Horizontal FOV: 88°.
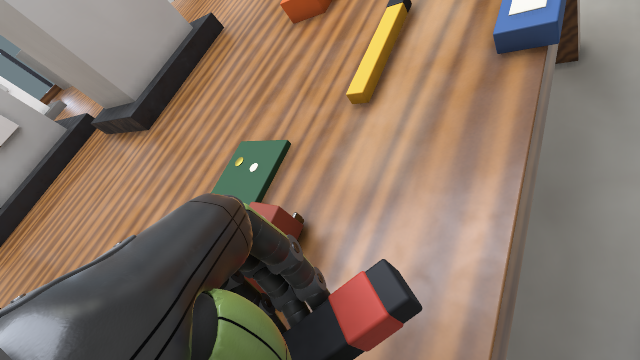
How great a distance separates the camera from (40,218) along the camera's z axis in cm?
105.5

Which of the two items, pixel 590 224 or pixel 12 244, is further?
pixel 12 244

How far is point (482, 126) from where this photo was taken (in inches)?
13.65

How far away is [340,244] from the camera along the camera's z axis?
1.190 feet

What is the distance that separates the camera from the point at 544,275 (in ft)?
3.186

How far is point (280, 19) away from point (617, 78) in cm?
120.0

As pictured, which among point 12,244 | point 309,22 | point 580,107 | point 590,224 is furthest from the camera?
point 580,107

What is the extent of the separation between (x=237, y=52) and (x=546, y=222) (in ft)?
3.496

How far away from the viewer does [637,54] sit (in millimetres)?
1180

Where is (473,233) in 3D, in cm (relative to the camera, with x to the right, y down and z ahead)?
(13.5, 4.7, 29.1)

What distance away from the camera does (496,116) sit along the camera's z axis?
344 millimetres

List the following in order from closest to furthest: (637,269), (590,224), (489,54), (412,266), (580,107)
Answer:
(412,266) → (489,54) → (637,269) → (590,224) → (580,107)

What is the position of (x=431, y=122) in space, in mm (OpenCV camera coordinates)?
(131, -67, 388)

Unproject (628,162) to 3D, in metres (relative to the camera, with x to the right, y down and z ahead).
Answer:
(0.945, -0.054, 1.012)

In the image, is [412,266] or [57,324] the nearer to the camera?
[57,324]

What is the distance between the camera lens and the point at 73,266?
71.5 cm

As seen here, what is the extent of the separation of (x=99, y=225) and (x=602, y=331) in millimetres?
1259

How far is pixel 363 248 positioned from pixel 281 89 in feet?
1.323

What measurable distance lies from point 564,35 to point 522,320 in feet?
3.403

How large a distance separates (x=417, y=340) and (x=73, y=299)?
0.857 ft

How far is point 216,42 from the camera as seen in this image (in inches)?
41.90

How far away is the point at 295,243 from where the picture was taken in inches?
6.90

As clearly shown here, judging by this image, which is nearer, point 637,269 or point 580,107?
point 637,269
